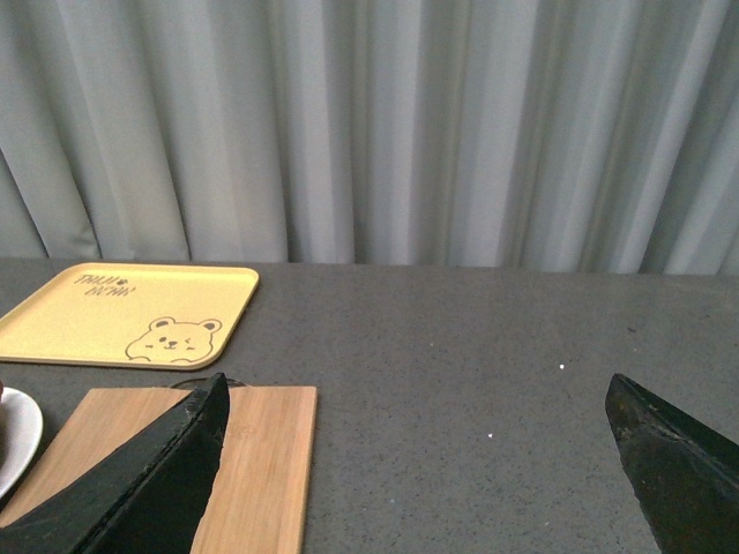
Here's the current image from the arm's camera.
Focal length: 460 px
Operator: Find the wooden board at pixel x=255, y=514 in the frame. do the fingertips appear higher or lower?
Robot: higher
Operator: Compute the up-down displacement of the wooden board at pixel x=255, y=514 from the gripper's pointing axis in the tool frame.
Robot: down 0.263 m
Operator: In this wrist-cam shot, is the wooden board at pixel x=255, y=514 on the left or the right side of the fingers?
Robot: left
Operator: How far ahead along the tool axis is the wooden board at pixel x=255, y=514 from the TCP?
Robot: 0.141 m
